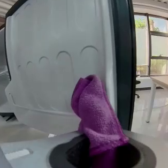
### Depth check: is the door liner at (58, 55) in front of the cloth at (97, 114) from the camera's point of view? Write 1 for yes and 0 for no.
0

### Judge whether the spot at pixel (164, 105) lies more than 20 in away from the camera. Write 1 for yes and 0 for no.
1

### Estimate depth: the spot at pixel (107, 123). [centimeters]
7.3 cm, roughly.

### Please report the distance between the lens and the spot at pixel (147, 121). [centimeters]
Maybe 96.6 cm.

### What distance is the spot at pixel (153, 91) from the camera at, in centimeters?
It's roughly 81.2 cm from the lens.

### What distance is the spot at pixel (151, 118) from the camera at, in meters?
About 1.016 m from the camera.

